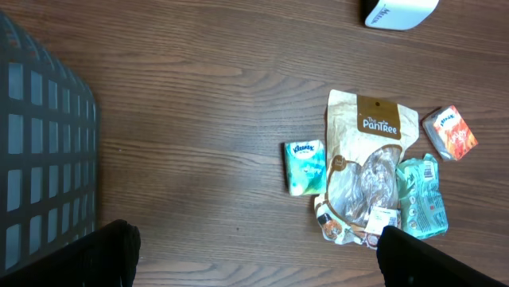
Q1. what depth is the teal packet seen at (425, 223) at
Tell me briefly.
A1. 39 cm from the camera.

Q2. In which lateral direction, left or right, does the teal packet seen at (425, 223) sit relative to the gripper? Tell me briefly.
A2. Should be right.

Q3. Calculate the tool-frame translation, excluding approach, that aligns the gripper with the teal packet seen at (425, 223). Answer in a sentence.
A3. It's 26 cm to the right and 21 cm down in the gripper's frame.

